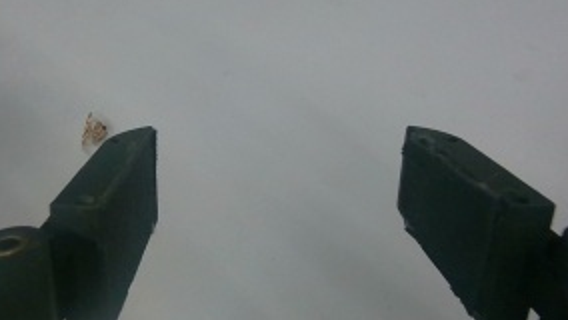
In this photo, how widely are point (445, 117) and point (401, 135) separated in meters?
0.024

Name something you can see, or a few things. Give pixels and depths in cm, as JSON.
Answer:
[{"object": "trinket", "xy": [95, 131], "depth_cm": 22.5}]

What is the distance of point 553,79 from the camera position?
22.5 centimetres

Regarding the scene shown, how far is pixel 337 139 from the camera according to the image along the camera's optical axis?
0.217 metres

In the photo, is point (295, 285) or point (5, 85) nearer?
point (295, 285)

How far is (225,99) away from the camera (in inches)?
9.06

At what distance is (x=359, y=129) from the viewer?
0.718 feet

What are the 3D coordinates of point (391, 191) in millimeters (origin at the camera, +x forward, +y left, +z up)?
(205, -48, -14)

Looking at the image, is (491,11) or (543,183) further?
(491,11)

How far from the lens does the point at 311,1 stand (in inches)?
10.09

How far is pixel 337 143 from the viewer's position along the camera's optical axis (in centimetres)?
21.6

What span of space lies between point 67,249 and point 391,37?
0.217 metres

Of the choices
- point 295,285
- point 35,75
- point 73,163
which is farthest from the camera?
point 35,75

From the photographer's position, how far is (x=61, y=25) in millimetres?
260

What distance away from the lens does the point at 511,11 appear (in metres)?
0.245

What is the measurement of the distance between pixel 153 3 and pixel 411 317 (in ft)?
0.736

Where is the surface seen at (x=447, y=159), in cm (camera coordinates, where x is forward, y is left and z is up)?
(8.6, -3.1, 0.0)

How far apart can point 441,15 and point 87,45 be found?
20.8cm
